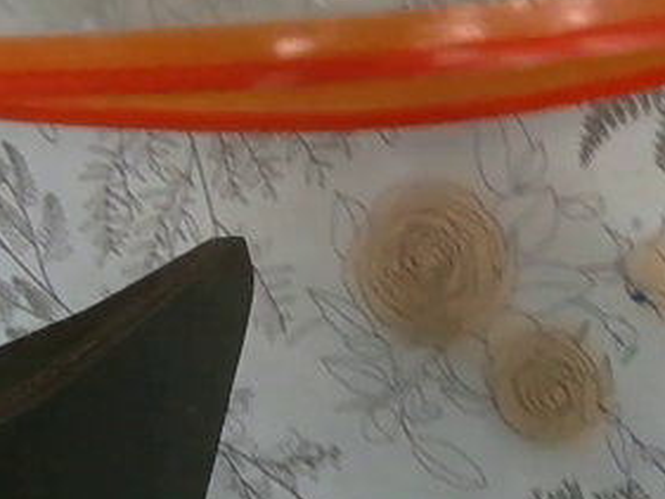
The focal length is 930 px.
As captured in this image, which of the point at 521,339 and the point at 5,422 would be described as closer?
the point at 5,422

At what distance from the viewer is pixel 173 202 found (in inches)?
9.74

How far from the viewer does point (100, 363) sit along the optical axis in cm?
10.2

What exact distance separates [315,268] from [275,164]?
2.8cm

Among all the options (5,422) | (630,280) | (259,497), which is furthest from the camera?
(259,497)

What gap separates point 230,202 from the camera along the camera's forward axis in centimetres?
24.3

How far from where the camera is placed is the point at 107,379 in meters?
0.104

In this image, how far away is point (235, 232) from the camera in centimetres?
24.3

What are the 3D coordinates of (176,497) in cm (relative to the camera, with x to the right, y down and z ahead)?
(-1.9, 3.1, 12.7)

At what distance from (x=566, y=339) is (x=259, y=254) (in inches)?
3.13

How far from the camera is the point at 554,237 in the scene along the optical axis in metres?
0.223

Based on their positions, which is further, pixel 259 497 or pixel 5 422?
pixel 259 497

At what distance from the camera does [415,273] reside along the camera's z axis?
9.13 inches

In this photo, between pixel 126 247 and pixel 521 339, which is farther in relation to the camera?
pixel 126 247

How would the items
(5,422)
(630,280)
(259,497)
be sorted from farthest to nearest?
(259,497) > (630,280) > (5,422)

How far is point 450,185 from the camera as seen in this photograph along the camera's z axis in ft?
0.750

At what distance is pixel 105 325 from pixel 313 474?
13.9cm

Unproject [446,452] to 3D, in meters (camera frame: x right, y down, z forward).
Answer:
(0.028, 0.049, 0.232)

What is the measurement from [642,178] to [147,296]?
0.137 metres

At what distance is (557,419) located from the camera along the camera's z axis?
225mm

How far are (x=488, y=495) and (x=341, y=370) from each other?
4.7 cm

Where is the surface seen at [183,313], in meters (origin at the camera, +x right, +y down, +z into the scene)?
(-0.019, 0.008, 0.126)

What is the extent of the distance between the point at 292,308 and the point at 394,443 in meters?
0.042
